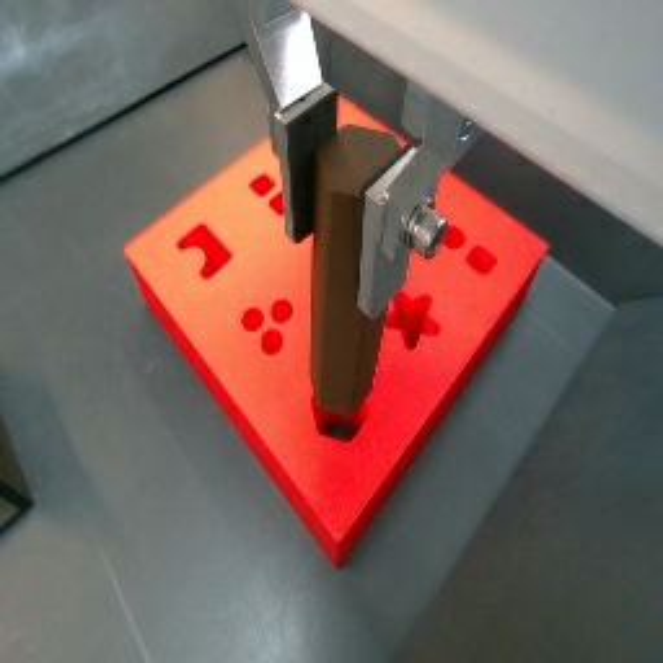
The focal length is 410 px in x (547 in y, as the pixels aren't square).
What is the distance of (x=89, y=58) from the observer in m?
0.454

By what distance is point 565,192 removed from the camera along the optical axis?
13.21 inches

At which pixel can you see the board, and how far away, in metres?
[224, 301], 0.281 metres

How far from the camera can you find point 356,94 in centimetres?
45.2

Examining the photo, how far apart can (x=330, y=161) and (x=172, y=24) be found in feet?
1.549

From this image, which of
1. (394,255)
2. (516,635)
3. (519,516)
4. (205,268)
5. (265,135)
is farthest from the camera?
(265,135)

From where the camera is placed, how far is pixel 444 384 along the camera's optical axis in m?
0.251

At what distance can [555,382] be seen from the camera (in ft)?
1.009

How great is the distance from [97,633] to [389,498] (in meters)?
0.188

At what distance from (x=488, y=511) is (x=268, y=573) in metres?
0.145

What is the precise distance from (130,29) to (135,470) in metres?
0.403

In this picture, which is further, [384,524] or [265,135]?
[265,135]

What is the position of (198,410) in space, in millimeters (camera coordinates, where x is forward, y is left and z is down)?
(301, 94, 44)

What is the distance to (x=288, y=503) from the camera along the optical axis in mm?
269

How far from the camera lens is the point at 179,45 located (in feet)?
1.634

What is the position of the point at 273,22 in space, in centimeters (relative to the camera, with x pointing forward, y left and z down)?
(12.2, 1.5, -7.1)

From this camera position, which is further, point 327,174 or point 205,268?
point 205,268

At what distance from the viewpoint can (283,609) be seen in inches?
9.48
